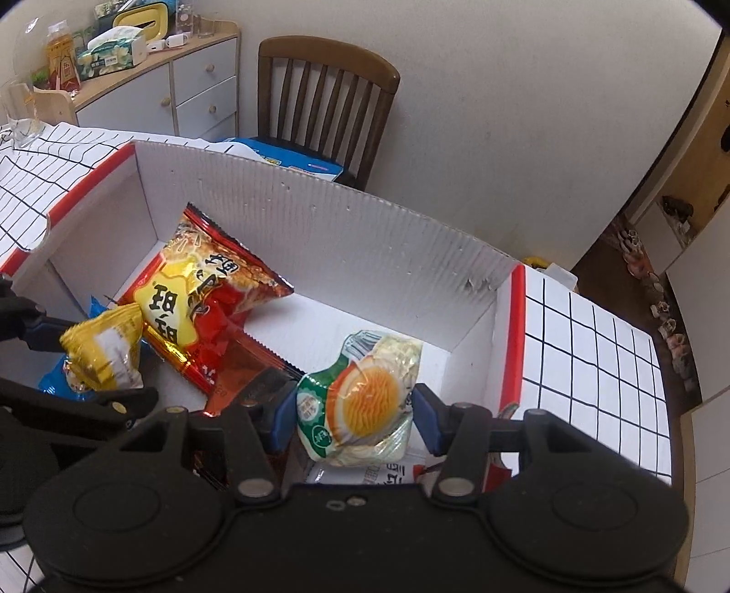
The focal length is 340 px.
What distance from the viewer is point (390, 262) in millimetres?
207

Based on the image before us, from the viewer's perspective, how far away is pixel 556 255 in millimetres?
1038

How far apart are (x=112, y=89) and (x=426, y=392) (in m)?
0.767

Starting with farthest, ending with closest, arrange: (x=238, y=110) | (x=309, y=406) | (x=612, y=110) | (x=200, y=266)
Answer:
(x=238, y=110) → (x=612, y=110) → (x=200, y=266) → (x=309, y=406)

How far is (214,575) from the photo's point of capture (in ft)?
0.113

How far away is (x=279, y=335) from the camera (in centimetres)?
24.0

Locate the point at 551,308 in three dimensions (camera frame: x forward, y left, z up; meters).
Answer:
(0.311, -0.201, 0.002)

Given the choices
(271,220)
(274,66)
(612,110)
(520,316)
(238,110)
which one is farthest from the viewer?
(238,110)

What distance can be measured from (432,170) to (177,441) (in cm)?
103.5

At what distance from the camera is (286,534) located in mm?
45

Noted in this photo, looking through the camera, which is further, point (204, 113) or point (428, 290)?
point (204, 113)

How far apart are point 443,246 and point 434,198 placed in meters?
0.929

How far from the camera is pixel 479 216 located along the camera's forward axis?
3.396ft

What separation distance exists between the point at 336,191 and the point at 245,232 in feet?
0.264

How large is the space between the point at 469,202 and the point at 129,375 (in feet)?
3.448

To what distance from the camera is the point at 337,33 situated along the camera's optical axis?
2.248 feet

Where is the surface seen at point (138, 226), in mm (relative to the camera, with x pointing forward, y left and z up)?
(231, 180, 69)

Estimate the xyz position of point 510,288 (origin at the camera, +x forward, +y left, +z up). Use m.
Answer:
(0.173, -0.083, 0.012)

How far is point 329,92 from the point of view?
82.4cm

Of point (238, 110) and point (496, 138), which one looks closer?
point (496, 138)

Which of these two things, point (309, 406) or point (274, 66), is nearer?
point (309, 406)

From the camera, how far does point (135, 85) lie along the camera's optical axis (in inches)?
19.09

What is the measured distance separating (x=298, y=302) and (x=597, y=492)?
0.233m
